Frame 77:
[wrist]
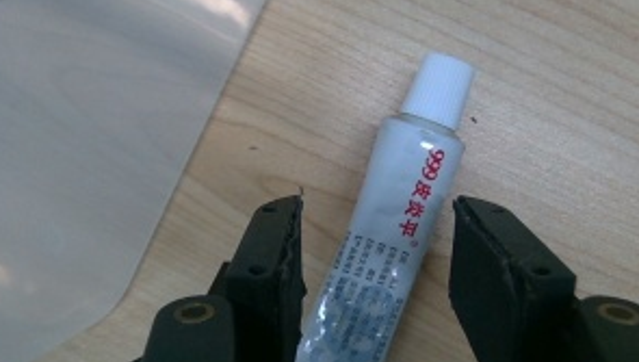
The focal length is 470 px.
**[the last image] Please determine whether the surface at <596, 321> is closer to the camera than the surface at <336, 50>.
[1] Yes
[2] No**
1

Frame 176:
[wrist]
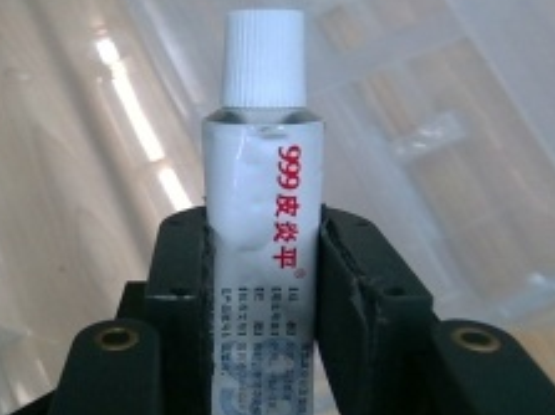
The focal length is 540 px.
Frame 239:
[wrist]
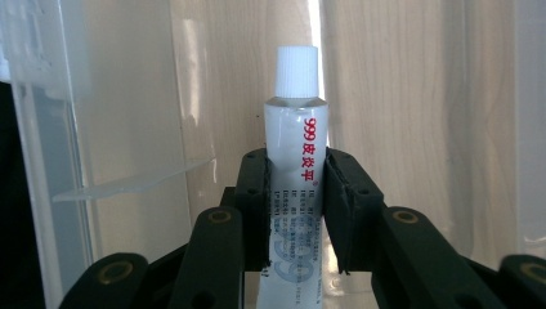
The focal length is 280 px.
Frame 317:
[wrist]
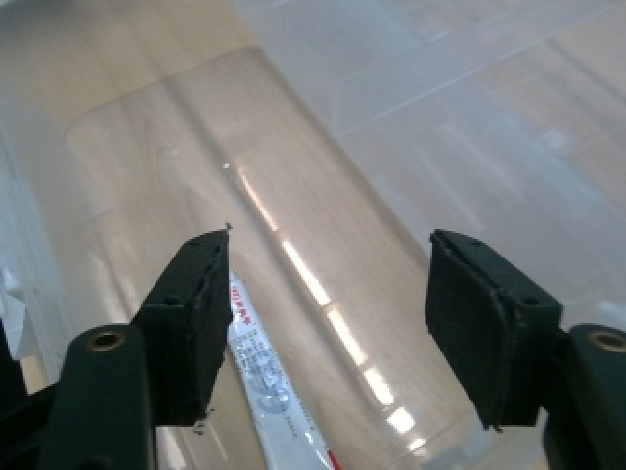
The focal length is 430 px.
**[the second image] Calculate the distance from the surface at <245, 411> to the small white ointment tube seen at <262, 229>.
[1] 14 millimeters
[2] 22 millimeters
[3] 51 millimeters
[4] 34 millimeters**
4

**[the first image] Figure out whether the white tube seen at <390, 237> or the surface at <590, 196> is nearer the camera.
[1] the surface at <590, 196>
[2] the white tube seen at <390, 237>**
2

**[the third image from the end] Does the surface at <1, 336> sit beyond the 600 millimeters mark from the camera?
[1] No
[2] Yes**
1

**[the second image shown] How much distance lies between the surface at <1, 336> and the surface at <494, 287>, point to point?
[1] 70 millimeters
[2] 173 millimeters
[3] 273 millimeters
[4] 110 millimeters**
3

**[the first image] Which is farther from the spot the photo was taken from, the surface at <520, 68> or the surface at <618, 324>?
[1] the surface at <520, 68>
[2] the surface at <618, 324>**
1

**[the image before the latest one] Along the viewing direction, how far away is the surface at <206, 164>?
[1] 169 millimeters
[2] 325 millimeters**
1

